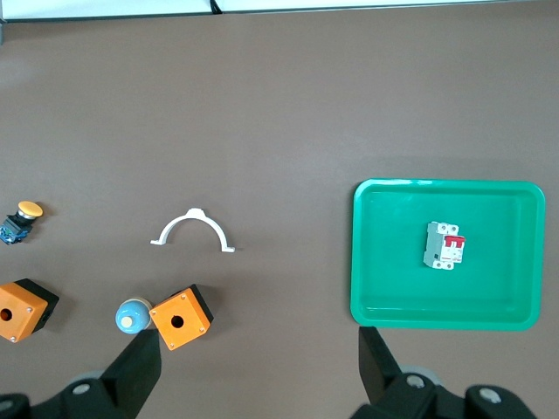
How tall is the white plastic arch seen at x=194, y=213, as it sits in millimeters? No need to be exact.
18 millimeters
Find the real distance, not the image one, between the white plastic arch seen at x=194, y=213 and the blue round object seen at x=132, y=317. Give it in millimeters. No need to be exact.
213 millimeters
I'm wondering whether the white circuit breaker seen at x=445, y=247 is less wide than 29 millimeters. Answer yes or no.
No
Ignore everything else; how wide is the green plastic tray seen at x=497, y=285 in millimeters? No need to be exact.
324 millimeters
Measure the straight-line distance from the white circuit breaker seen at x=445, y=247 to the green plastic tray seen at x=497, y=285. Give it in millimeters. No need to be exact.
162 millimeters
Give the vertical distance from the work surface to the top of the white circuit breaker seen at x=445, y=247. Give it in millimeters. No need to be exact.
68 millimeters
